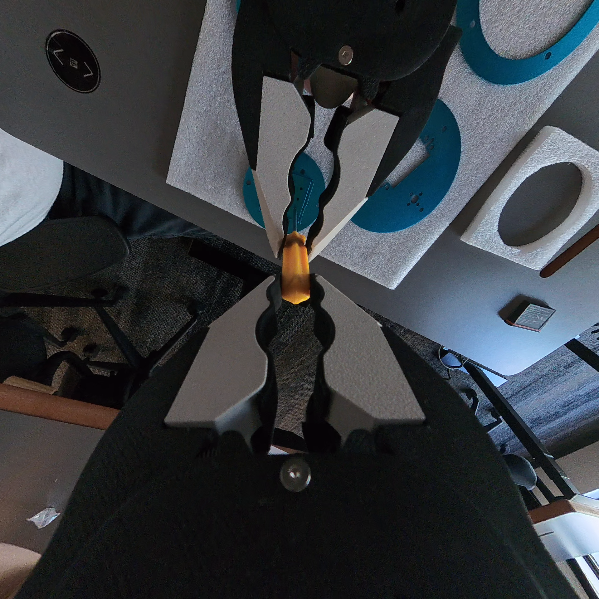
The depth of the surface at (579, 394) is 1801 mm.
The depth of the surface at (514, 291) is 345 mm.
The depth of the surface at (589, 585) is 1251 mm.
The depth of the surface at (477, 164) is 246 mm.
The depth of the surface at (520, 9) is 186 mm.
